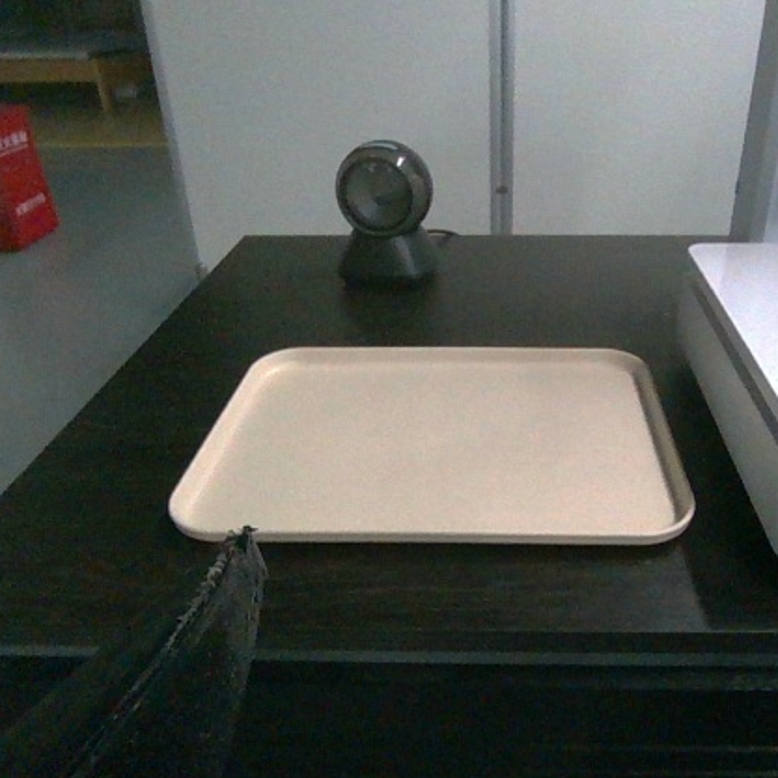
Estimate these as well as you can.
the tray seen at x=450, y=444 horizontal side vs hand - left
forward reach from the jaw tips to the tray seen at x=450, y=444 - 0.337 meters
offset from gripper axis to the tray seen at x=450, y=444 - 0.040 meters to the left, 0.213 meters down
